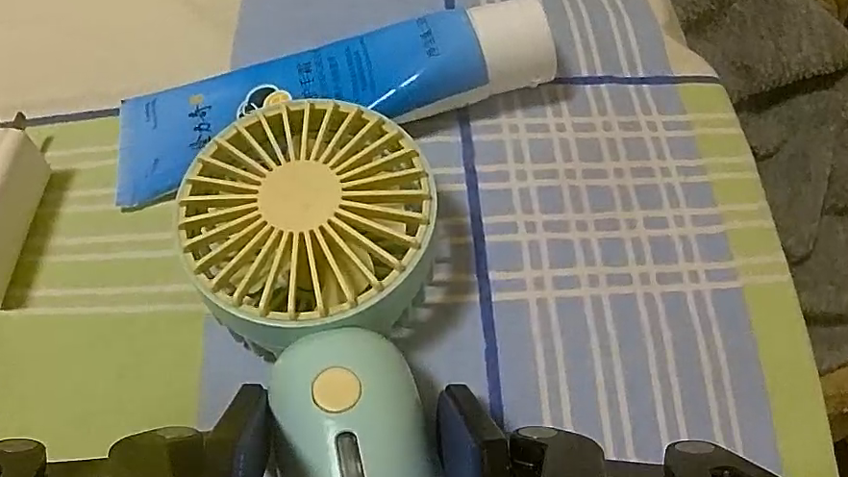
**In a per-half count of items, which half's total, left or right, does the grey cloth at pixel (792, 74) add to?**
Right

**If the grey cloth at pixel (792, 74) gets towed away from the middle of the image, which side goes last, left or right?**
Left

